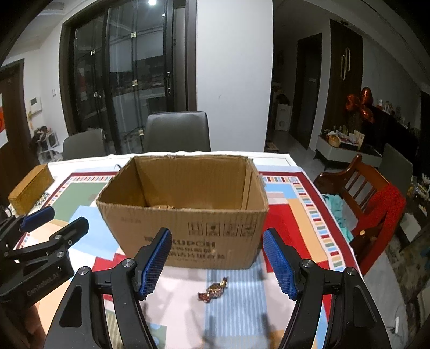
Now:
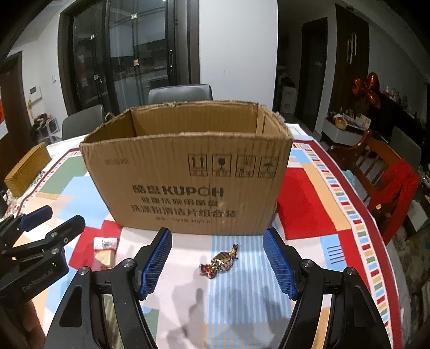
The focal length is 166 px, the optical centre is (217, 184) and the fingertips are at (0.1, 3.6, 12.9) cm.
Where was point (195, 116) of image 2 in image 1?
[191, 168]
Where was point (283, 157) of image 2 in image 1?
[259, 223]
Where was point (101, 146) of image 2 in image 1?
[117, 209]
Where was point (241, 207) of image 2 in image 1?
[229, 252]
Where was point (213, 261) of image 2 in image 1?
[207, 290]
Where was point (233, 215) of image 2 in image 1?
[223, 257]
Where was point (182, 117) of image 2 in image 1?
[180, 169]
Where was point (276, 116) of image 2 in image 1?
[259, 178]
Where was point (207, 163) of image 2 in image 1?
[202, 228]
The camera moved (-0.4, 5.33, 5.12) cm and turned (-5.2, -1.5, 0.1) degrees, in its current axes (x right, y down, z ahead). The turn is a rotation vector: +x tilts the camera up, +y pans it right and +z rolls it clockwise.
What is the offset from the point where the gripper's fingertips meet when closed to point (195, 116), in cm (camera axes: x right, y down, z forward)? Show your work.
Same point in image 1: (191, 168)
Lens distortion: too large to triangulate
Depth ~ 25.5 cm
Right of the camera ~ -3.7 cm
Down from the camera ~ -11.3 cm
From the fingertips = (right, down, depth) - fingertips = (-3.7, -11.3, 25.5) - (0.1, 3.6, 12.9) = (-3.8, -14.9, 12.6) cm
Between the fingers? no
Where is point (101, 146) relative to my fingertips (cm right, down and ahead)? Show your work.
Same point in image 1: (117, 209)
Lens distortion: too large to triangulate
Depth ~ 13.6 cm
Right of the camera ~ -11.9 cm
Down from the camera ~ -3.9 cm
From the fingertips = (right, down, depth) - fingertips = (-11.9, -3.9, 13.6) - (0.1, 3.6, 12.9) = (-12.0, -7.5, 0.7) cm
Between the fingers? no
